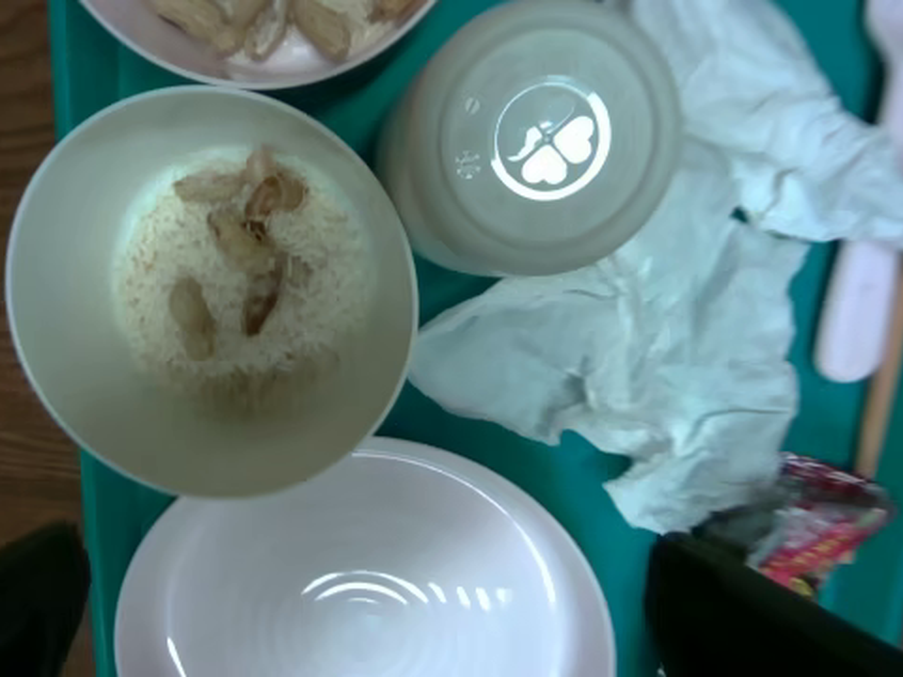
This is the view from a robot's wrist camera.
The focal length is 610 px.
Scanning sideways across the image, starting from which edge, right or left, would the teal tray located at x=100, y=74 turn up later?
right
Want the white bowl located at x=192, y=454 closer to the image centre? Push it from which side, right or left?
left
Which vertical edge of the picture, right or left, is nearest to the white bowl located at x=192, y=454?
left
